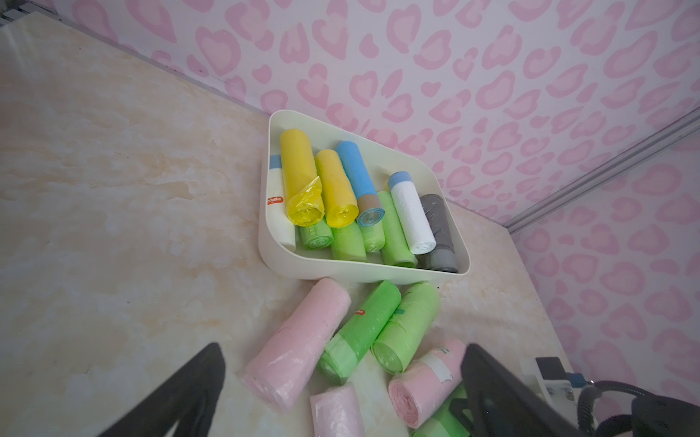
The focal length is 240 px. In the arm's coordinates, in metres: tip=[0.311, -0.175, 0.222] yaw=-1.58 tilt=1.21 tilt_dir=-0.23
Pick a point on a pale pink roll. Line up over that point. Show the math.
Pale pink roll: at (278, 372)
Going straight down, the gripper lands at: (236, 401)
Error right in the picture ≈ 0.024 m
Error up in the picture ≈ 0.019 m
Picture right, in the arm's axes = (cos(yaw), sin(yaw)) = (cos(-1.58), sin(-1.58)) = (-0.009, -1.000)
Picture up, in the arm's axes = (-sin(yaw), cos(yaw)) = (1.000, -0.009)
Move = error right × picture right + error up × picture up = 0.024 × (-0.009, -1.000) + 0.019 × (1.000, -0.009) = (0.019, -0.024) m
Goal = tip + move = (0.311, -0.175) + (0.019, -0.024) = (0.330, -0.199) m
Length of the move = √(0.019² + (-0.024)²) = 0.031 m
Lined up before moving (within 0.02 m)? 0.031 ≥ 0.02, so no
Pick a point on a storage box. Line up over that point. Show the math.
Storage box: at (302, 264)
Going straight down, the gripper lands at: (236, 401)
Error right in the picture ≈ 0.032 m
Error up in the picture ≈ 0.119 m
Picture right, in the arm's axes = (cos(yaw), sin(yaw)) = (cos(-1.58), sin(-1.58)) = (-0.009, -1.000)
Picture up, in the arm's axes = (-sin(yaw), cos(yaw)) = (1.000, -0.009)
Move = error right × picture right + error up × picture up = 0.032 × (-0.009, -1.000) + 0.119 × (1.000, -0.009) = (0.119, -0.033) m
Goal = tip + move = (0.311, -0.175) + (0.119, -0.033) = (0.430, -0.208) m
Length of the move = √(0.119² + (-0.033)²) = 0.123 m
Lined up before moving (within 0.02 m)? 0.123 ≥ 0.02, so no
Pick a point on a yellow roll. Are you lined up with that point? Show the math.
Yellow roll: at (302, 181)
Going straight down, the gripper lands at: (236, 401)
Error right in the picture ≈ 0.012 m
Error up in the picture ≈ 0.221 m
Picture right, in the arm's axes = (cos(yaw), sin(yaw)) = (cos(-1.58), sin(-1.58)) = (-0.009, -1.000)
Picture up, in the arm's axes = (-sin(yaw), cos(yaw)) = (1.000, -0.009)
Move = error right × picture right + error up × picture up = 0.012 × (-0.009, -1.000) + 0.221 × (1.000, -0.009) = (0.221, -0.014) m
Goal = tip + move = (0.311, -0.175) + (0.221, -0.014) = (0.532, -0.189) m
Length of the move = √(0.221² + (-0.014)²) = 0.221 m
Lined up (within 0.02 m)? 0.221 ≥ 0.02, so no
